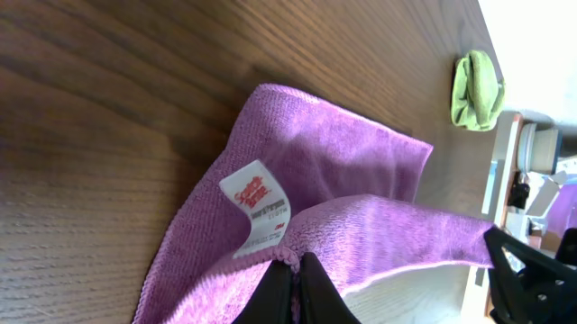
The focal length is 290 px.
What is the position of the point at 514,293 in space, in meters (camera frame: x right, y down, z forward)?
(0.197, 0.116, 0.255)

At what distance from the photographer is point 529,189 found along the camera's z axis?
3.407ft

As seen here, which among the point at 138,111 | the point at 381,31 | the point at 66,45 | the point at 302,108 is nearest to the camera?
the point at 66,45

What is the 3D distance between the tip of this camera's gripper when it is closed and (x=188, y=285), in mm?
83

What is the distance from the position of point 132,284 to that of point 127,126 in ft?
0.246

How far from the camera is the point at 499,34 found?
0.582 m

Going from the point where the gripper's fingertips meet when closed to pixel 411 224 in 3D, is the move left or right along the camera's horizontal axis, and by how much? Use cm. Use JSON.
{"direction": "right", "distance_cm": 9.8}

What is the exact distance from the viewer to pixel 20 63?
0.328ft

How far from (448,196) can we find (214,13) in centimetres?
49.3

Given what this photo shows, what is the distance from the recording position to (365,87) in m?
0.261

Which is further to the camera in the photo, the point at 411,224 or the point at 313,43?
the point at 411,224

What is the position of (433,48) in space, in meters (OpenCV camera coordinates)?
(0.179, -0.144, 0.365)

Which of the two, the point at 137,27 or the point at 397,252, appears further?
the point at 397,252

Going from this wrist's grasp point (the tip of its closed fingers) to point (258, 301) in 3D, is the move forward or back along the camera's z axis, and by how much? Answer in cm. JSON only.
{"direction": "back", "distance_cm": 3.1}

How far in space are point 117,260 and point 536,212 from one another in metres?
1.292

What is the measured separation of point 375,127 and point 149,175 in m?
0.202

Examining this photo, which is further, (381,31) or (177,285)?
(381,31)

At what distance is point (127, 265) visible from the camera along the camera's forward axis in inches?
5.32

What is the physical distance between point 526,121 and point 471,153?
0.667 metres

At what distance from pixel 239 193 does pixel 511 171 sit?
3.819 ft

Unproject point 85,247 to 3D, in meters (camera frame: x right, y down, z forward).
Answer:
(-0.086, 0.036, 0.122)

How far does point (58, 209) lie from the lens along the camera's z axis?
0.113 m

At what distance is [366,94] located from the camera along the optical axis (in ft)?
0.866

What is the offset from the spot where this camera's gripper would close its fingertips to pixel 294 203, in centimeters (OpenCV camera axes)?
(0.4, -0.5, 10.8)

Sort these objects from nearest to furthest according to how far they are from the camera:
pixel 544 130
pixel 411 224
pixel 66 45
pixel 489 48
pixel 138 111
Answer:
pixel 66 45 < pixel 138 111 < pixel 411 224 < pixel 489 48 < pixel 544 130

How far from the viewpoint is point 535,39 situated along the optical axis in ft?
1.917

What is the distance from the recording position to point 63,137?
11.1 cm
